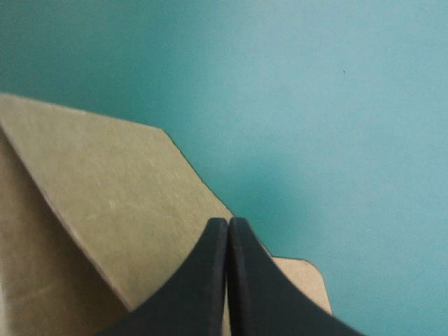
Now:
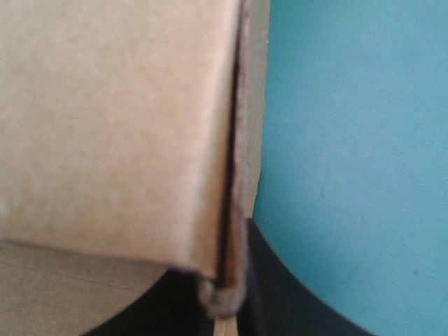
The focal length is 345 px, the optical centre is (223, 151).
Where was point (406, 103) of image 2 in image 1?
[291, 146]
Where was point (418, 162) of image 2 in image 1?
[310, 198]
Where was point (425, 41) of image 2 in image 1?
[299, 84]
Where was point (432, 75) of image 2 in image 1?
[309, 116]
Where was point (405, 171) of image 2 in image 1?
[301, 208]
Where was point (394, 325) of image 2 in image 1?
out of view
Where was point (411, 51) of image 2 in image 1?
[288, 96]
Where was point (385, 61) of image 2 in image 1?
[268, 109]
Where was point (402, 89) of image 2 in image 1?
[287, 133]
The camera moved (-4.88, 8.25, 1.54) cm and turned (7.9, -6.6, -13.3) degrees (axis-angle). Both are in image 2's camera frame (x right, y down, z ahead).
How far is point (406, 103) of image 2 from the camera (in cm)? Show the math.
In image 1: (291, 146)
Lens distortion: small
Corrected for the turn = (291, 146) rotated by (-7.9, 6.6, 13.3) degrees = (328, 215)
Disparity in y = 215 - 103 = 112 px
Pixels from centre = 215 - 151 = 64 px
Depth = (focal length × move down - pixels from centre × move ahead) / disparity = (345 × 8.25 - 64 × 1.54) / 112 = (2846.25 - 98.56) / 112 = 2747.69 / 112 = 24.5 cm
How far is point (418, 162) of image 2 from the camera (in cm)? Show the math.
In image 1: (310, 198)
Lens distortion: small
Corrected for the turn = (310, 198) rotated by (-7.9, 6.6, 13.3) degrees = (337, 275)
Disparity in y = 275 - 162 = 113 px
Pixels from centre = 275 - 151 = 124 px
Depth = (focal length × move down - pixels from centre × move ahead) / disparity = (345 × 8.25 - 124 × 1.54) / 113 = (2846.25 - 190.96) / 113 = 2655.29 / 113 = 23.5 cm
